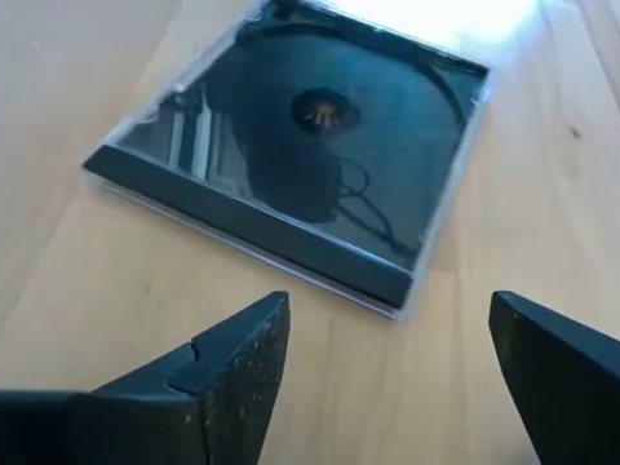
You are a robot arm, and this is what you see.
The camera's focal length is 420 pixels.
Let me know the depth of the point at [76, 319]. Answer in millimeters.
130

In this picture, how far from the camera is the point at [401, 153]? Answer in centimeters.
17.8

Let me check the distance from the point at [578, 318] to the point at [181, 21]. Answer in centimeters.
22.2

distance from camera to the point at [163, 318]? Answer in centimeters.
13.2

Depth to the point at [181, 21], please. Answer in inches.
8.4

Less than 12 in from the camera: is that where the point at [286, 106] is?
yes

